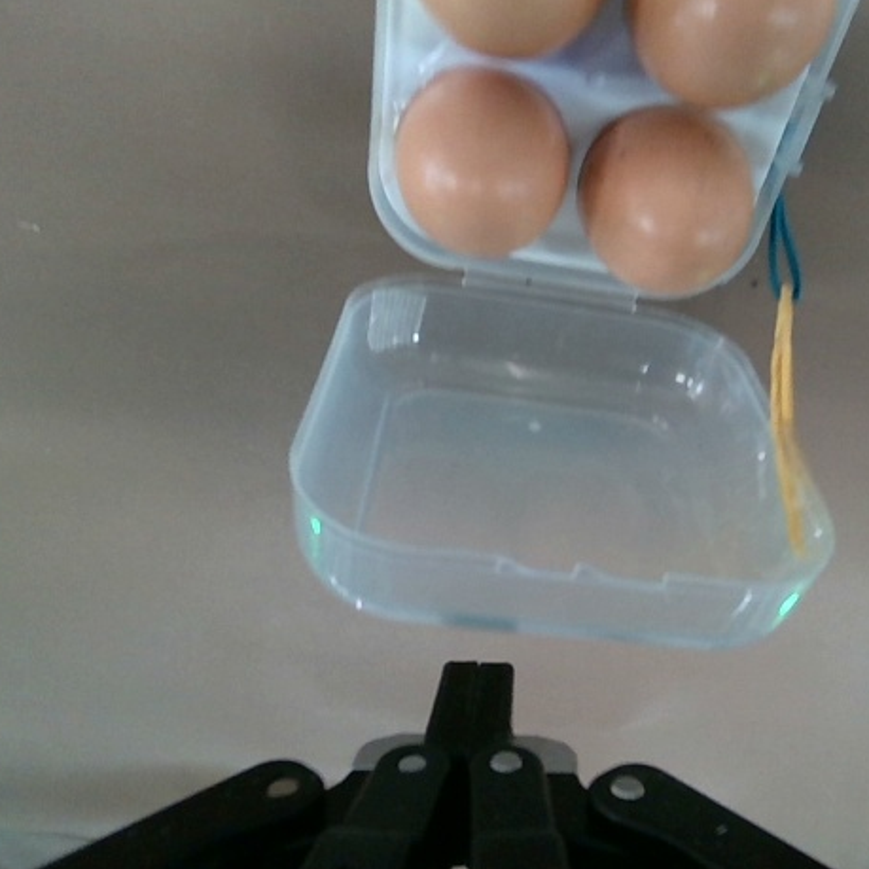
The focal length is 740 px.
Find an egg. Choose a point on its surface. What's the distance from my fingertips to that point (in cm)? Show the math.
Where the fingertips would meet: at (476, 706), depth ≈ 16.4 cm
Egg: at (483, 158), depth ≈ 16.3 cm
Forward = object depth − fingertip depth = 16.3 − 16.4 = -0.1 cm
Right of the fingertips ≈ 0.2 cm
Down from the fingertips ≈ -12.2 cm
Distance = √(forward² + right² + down²) = √((-0.1)² + 0.2² + (-12.2)²) = 12.2 cm
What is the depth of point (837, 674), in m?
0.388
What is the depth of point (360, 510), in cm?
15.5
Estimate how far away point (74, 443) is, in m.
0.279
